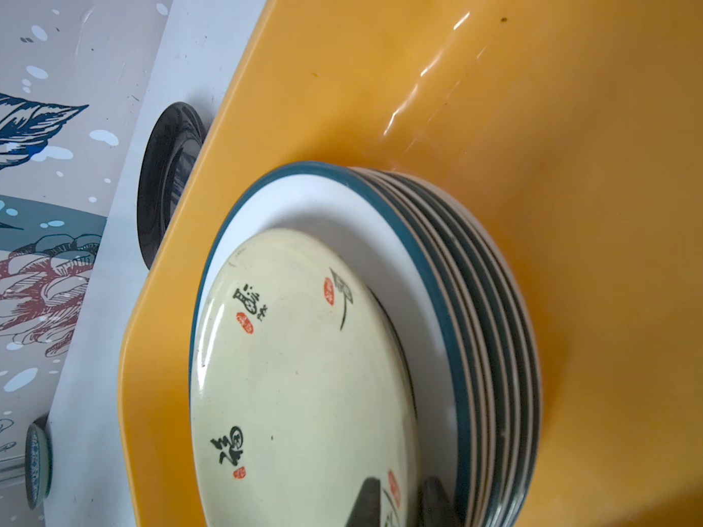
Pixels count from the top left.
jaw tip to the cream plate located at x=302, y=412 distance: 6.5 centimeters
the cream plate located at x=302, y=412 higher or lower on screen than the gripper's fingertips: higher
